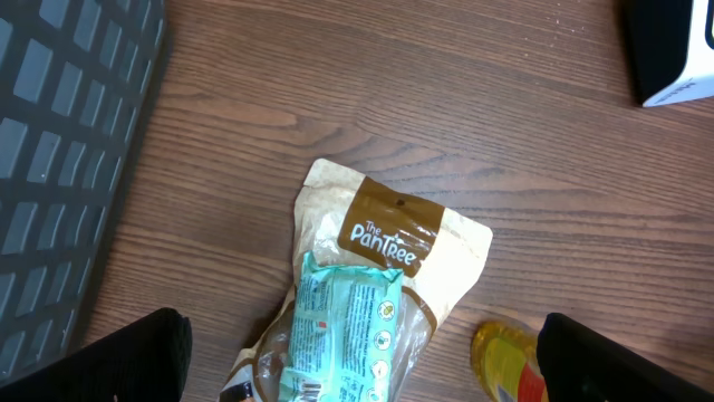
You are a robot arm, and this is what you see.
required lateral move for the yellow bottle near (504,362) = right
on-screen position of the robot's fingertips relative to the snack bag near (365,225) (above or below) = below
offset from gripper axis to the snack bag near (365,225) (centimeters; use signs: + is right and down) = 1, 6
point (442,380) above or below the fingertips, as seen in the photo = below
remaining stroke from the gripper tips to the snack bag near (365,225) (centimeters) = 17
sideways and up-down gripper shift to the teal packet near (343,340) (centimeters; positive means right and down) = -1, 12
